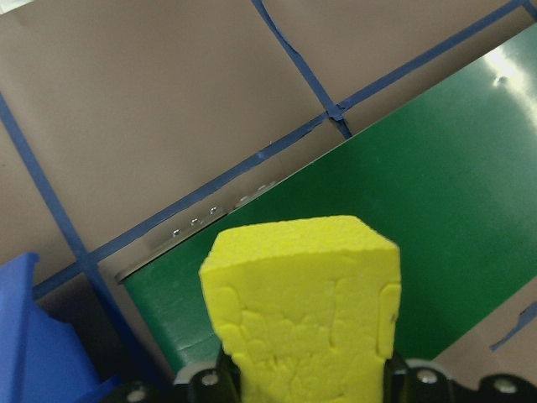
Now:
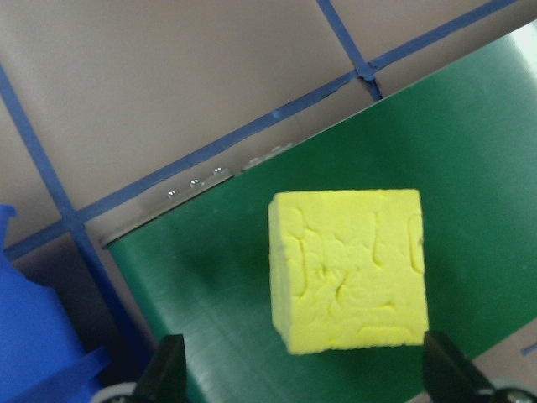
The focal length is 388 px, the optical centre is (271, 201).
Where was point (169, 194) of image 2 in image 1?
[173, 232]
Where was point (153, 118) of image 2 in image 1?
[154, 166]
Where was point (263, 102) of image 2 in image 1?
[248, 146]
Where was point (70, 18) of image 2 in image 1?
[78, 86]
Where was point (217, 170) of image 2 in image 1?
[213, 209]
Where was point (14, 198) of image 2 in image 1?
[34, 245]
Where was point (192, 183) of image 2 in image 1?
[192, 222]
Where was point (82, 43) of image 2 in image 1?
[89, 106]
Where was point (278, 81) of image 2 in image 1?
[260, 127]
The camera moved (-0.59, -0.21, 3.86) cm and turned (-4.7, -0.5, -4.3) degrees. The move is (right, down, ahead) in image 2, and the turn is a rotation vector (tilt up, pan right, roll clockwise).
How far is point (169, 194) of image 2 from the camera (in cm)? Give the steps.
Match in image 1: (173, 232)
Lens distortion: small
Corrected for the turn = (173, 232) rotated by (4.7, 0.5, 4.3) degrees = (176, 193)
Shift in x = 176 - 169 = 7 px, too small to triangulate
Depth by eye ≈ 28.2 cm
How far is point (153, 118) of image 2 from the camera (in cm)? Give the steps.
Match in image 1: (154, 166)
Lens distortion: small
Corrected for the turn = (154, 166) rotated by (4.7, 0.5, 4.3) degrees = (161, 125)
Shift in x = 161 - 153 = 8 px, too small to triangulate
Depth by eye ≈ 28.7 cm
